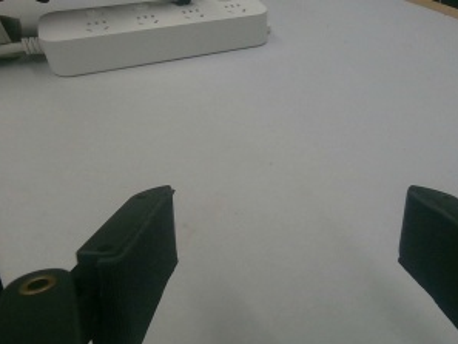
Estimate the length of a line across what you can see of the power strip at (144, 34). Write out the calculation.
True span ≈ 19.5 cm
Edge pixels: (43, 46), (266, 21)
Span in pixels = √((266 - 43)² + (46 - 21)²) = 224 px
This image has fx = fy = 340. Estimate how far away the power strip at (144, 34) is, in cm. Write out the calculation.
Distance = focal length · true span / span in pixels = 340 · 19.5 / 224 = 29.6 cm
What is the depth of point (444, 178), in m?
0.215
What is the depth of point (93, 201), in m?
0.192
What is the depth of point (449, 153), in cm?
23.2
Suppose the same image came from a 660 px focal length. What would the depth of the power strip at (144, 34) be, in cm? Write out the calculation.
Distance = focal length · true span / span in pixels = 660 · 19.5 / 224 = 57.5 cm
